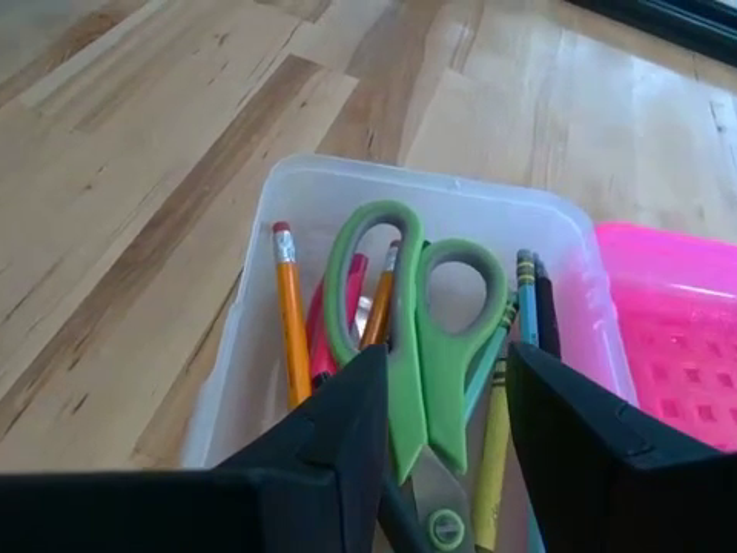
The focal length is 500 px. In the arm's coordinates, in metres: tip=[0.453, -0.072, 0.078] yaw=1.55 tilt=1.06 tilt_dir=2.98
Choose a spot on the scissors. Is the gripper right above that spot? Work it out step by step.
Scissors: pixel (419, 329)
Spot straight below the gripper: (370, 476)
Offset right in the image ≈ 0.005 m
Offset up in the image ≈ 0.031 m
Image right, in the arm's axes = (cos(yaw), sin(yaw)) = (cos(1.55), sin(1.55)) = (0.021, 1.000)
Image up, in the arm's axes = (-sin(yaw), cos(yaw)) = (-1.000, 0.021)
Move = offset right · image right + offset up · image up = 0.005 · (0.021, 1.000) + 0.031 · (-1.000, 0.021) = (-0.031, 0.006) m
Target = tip + move = (0.453, -0.072) + (-0.031, 0.006) = (0.422, -0.066) m
Distance to move = √((-0.031)² + 0.006²) = 0.032 m
Lined up (within 0.02 m)? 0.032 ≥ 0.02, so no
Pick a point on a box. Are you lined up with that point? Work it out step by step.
Box: pixel (243, 369)
Spot straight below the gripper: (370, 476)
Offset right in the image ≈ -0.048 m
Offset up in the image ≈ 0.032 m
Image right, in the arm's axes = (cos(yaw), sin(yaw)) = (cos(1.55), sin(1.55)) = (0.021, 1.000)
Image up, in the arm's axes = (-sin(yaw), cos(yaw)) = (-1.000, 0.021)
Move = offset right · image right + offset up · image up = -0.048 · (0.021, 1.000) + 0.032 · (-1.000, 0.021) = (-0.033, -0.047) m
Target = tip + move = (0.453, -0.072) + (-0.033, -0.047) = (0.420, -0.119) m
Distance to move = √((-0.033)² + (-0.047)²) = 0.057 m
Lined up (within 0.02 m)? 0.057 ≥ 0.02, so no
